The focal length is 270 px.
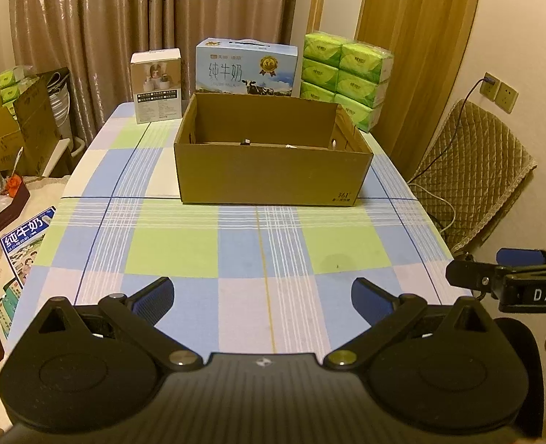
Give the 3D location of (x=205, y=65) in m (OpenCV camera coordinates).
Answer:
(-0.179, -0.421, 0.627)

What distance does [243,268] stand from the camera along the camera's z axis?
0.406 metres

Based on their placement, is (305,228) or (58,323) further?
(305,228)

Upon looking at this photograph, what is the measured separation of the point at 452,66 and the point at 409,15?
308 millimetres

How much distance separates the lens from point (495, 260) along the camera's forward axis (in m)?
0.734

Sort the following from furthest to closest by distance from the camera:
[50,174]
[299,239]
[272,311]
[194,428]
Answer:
[50,174] > [299,239] > [272,311] > [194,428]

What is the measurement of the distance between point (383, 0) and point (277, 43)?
91.5 cm

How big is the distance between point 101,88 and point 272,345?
5.700 ft

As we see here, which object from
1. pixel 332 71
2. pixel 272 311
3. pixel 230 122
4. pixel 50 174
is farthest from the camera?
pixel 50 174

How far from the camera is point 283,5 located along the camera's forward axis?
1.163 metres

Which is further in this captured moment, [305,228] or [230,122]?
[230,122]

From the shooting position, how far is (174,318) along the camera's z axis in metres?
0.333

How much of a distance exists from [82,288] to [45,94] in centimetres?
126.5

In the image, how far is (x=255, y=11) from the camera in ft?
3.939

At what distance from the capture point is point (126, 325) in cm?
7.1

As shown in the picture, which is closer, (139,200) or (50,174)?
(139,200)

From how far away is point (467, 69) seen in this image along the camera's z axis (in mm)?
741

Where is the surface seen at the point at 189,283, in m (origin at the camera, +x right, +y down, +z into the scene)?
(-0.121, 0.090, 0.375)

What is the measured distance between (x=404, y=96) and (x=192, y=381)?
1.086 meters

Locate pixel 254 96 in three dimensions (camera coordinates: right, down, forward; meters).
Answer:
(-0.039, -0.272, 0.545)

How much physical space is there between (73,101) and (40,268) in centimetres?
147.4

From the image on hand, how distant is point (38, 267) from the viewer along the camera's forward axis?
1.080 ft

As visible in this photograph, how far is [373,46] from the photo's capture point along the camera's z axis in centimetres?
62.5
